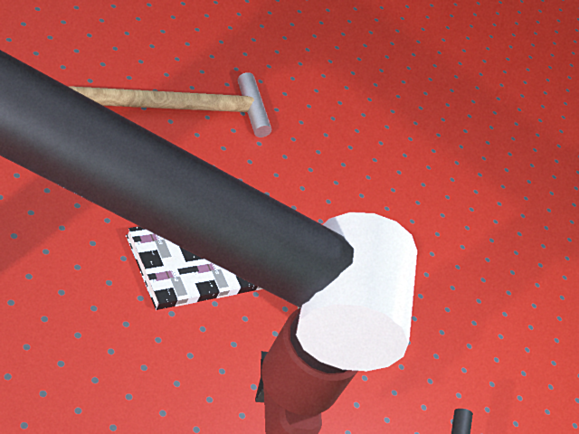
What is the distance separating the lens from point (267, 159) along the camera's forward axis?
1398 mm

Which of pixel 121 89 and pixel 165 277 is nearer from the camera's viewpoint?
pixel 165 277

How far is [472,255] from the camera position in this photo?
142.8 centimetres

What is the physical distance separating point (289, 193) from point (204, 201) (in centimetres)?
74.7

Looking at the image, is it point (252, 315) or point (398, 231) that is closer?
point (398, 231)

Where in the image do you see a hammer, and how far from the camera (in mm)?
[190, 101], 1383 mm

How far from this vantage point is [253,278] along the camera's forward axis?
657mm

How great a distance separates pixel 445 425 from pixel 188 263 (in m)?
0.394

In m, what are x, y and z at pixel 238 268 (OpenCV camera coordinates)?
(-0.036, 0.036, 0.651)

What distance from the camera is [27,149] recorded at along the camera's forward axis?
597 millimetres

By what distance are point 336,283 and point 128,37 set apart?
906 millimetres

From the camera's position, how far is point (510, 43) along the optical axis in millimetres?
1826

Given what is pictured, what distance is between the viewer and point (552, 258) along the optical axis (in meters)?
1.489

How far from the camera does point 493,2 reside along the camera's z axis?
6.225ft

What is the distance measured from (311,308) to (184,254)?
58.3 centimetres

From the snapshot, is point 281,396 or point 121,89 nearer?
point 281,396

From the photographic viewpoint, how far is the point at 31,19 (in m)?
1.402

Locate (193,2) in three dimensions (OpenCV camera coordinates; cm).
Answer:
(-16.1, -35.8, 156.0)
